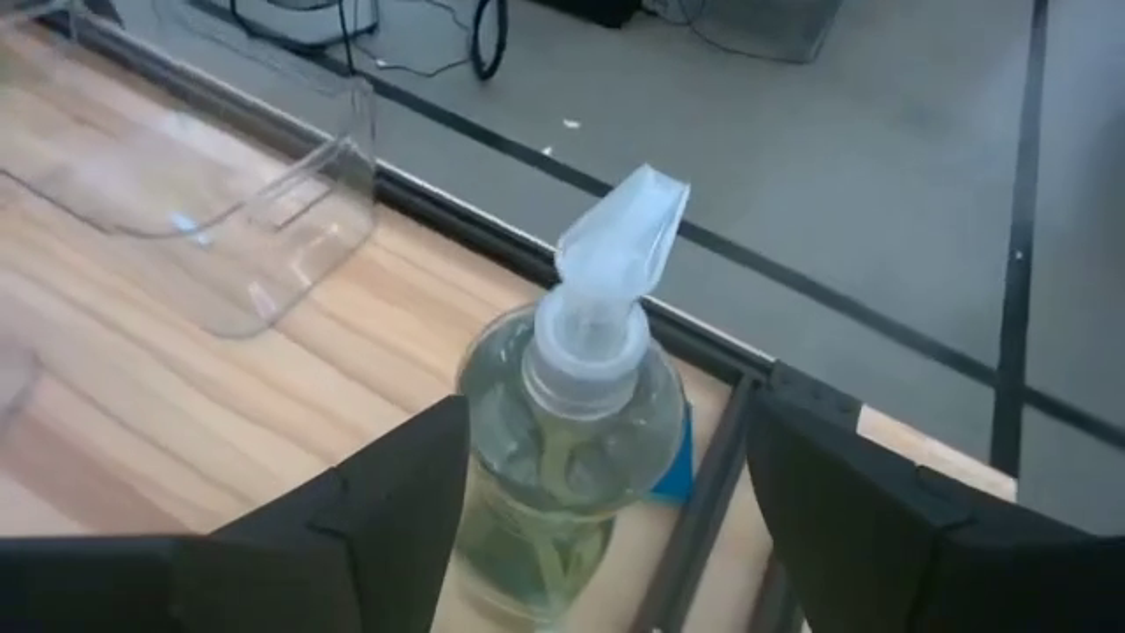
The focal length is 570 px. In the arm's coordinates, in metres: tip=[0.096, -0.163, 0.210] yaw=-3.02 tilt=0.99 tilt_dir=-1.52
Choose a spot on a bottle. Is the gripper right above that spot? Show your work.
Bottle: pixel (568, 380)
Spot straight below the gripper: (583, 488)
Gap right in the picture ≈ -0.007 m
Gap up in the picture ≈ 0.015 m
Picture right, in the arm's axes = (cos(yaw), sin(yaw)) = (cos(-3.02), sin(-3.02)) = (-0.993, -0.121)
Picture up, in the arm's axes = (-sin(yaw), cos(yaw)) = (0.121, -0.993)
Move = gap right × picture right + gap up × picture up = -0.007 × (-0.993, -0.121) + 0.015 × (0.121, -0.993) = (0.009, -0.014) m
Target = tip + move = (0.096, -0.163) + (0.009, -0.014) = (0.105, -0.177) m
Length of the move = √(0.009² + (-0.014)²) = 0.017 m
Lined up (within 0.02 m)? 0.017 < 0.02, so yes
